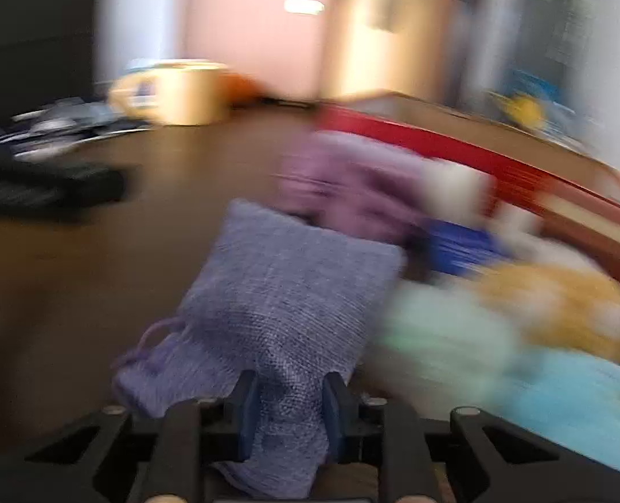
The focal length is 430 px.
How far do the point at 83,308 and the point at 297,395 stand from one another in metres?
0.136

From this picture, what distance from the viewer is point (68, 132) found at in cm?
42.8

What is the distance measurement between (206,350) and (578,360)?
168 mm

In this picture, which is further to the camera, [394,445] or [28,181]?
[28,181]

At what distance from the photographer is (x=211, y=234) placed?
0.292 meters

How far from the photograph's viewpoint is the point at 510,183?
1.127 feet

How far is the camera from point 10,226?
26.9 cm

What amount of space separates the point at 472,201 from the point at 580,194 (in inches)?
3.76

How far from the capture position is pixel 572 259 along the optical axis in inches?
9.33

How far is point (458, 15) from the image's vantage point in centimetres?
402.9

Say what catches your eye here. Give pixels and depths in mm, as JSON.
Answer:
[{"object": "mint plush", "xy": [447, 344], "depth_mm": 164}, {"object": "yellow plush", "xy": [561, 310], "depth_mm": 189}, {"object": "blue plush", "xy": [591, 413], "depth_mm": 143}, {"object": "lavender cloth pouch", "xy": [287, 293], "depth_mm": 165}]

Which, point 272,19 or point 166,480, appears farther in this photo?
point 272,19

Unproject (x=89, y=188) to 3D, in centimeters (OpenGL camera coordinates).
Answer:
(-7.3, 2.2, -12.9)

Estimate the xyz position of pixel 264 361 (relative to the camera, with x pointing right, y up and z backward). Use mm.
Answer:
(-16, -39, -149)

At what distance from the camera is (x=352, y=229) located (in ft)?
0.954

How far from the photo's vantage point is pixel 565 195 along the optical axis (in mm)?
255

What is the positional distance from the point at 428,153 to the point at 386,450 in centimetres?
32.7

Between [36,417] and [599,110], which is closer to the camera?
[36,417]
